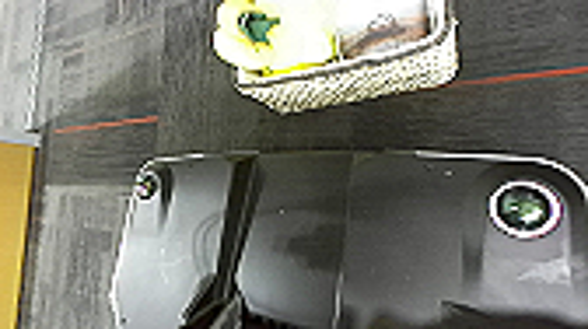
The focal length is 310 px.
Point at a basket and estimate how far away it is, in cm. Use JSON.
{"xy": [418, 68], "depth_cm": 51.1}
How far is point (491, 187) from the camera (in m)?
0.30
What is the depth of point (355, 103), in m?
0.67
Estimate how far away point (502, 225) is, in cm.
29.0
